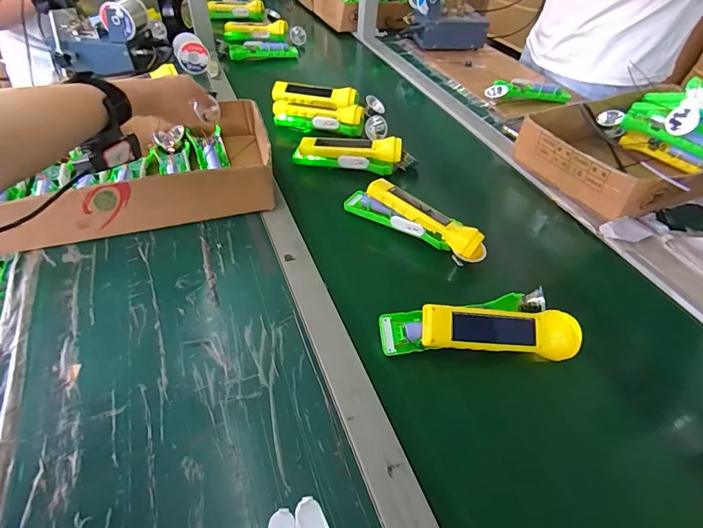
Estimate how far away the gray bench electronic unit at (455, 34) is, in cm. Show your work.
Edges: (413, 33), (488, 31)
Actual span ≈ 20.1 cm
Span in pixels = √((488 - 413)² + (33 - 31)²) = 75 px
Focal length ≈ 400 px
Depth = focal length · actual span / span in pixels = 400 · 20.1 / 75 = 107.2 cm
